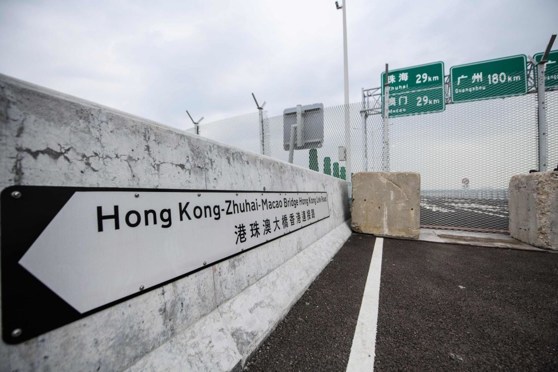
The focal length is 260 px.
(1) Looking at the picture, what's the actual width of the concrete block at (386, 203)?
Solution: 96 cm
